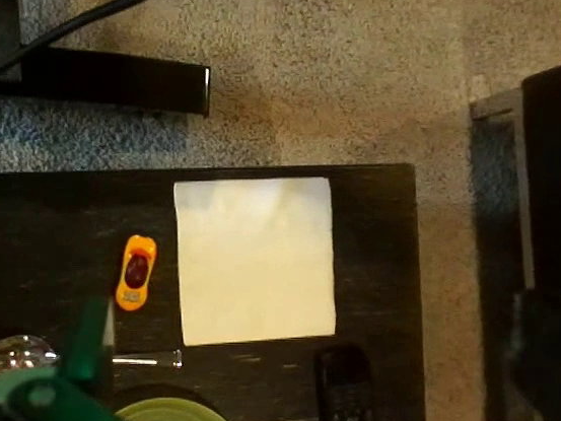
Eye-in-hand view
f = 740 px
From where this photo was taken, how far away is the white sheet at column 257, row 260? 0.770m
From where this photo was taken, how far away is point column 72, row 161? 1.116m
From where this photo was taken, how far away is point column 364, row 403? 0.797m
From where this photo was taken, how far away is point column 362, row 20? 1.266m
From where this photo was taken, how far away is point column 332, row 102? 1.241m
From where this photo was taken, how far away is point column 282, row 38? 1.220m
